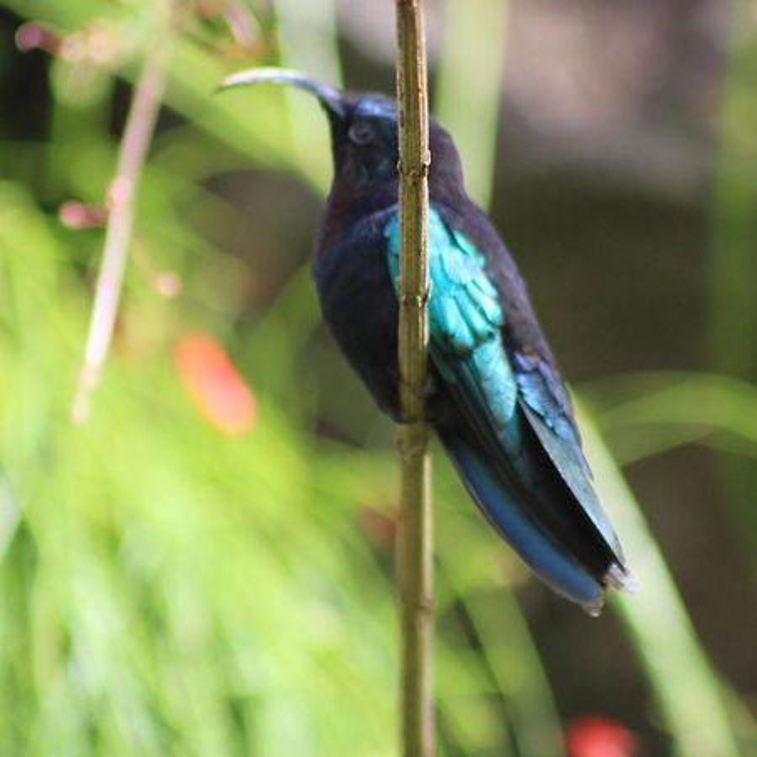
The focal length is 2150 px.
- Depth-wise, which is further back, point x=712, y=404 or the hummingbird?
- point x=712, y=404
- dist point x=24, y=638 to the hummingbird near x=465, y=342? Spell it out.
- five inches
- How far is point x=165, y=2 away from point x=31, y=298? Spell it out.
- four inches
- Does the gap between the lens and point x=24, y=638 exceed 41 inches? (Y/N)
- N
